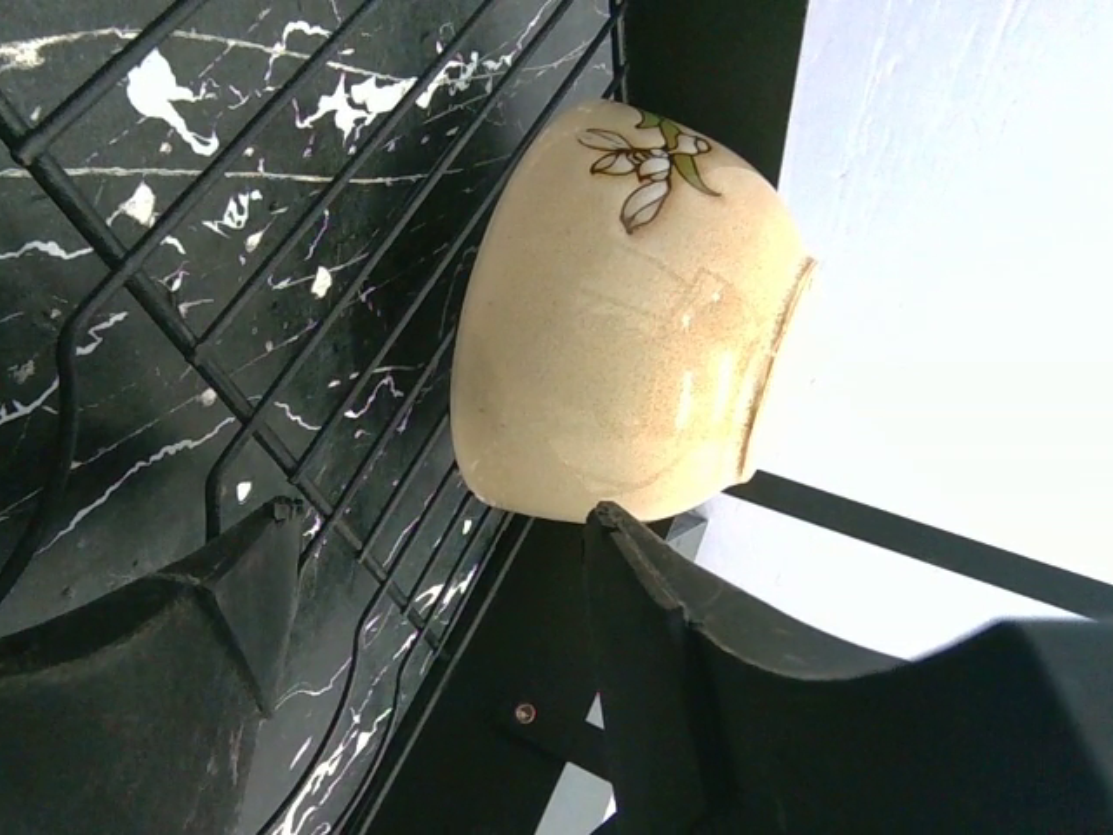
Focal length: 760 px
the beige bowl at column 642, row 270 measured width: 7.4 cm.
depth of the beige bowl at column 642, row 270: 17.1 cm.
